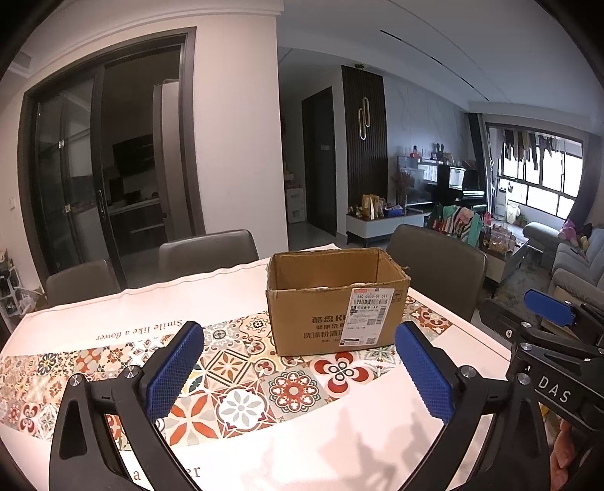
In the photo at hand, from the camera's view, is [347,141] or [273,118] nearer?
[273,118]

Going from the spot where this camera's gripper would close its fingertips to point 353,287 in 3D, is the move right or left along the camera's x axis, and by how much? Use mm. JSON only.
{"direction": "right", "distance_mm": 82}

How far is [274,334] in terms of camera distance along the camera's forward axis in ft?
1.233

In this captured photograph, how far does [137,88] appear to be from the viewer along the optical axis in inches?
73.68

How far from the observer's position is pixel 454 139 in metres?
3.160

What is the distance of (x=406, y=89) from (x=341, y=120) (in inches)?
52.66

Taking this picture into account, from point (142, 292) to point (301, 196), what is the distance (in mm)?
3387

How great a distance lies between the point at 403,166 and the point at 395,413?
3220mm

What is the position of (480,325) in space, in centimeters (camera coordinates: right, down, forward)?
(135.3, 51.3, 128.9)

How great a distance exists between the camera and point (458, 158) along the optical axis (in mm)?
3345

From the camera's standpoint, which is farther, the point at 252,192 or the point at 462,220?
the point at 252,192

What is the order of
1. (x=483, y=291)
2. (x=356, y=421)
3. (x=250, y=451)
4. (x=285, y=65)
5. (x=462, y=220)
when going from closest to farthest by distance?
(x=250, y=451) → (x=356, y=421) → (x=462, y=220) → (x=483, y=291) → (x=285, y=65)

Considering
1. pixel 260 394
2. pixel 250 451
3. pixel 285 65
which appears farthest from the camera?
pixel 285 65

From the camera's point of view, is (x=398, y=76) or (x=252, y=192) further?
(x=398, y=76)

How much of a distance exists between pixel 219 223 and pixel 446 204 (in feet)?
11.375

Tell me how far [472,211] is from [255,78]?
165.4cm

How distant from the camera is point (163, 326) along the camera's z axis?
48.0cm

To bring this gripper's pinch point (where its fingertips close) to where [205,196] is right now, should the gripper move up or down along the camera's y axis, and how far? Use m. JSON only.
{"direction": "up", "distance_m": 0.424}

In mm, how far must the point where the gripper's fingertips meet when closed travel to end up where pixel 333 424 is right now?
253

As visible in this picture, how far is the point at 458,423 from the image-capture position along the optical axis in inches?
1.67

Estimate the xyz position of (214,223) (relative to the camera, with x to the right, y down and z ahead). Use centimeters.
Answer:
(-56.5, -22.2, 147.1)

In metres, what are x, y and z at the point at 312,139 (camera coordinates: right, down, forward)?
(0.203, -1.765, 3.164)

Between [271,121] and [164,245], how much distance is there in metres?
1.124

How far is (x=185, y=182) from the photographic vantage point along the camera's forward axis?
1328mm

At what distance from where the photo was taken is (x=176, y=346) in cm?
7.8

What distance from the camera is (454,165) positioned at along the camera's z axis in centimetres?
318.4

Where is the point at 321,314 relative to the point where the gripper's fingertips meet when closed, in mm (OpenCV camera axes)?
(35, 56, 228)
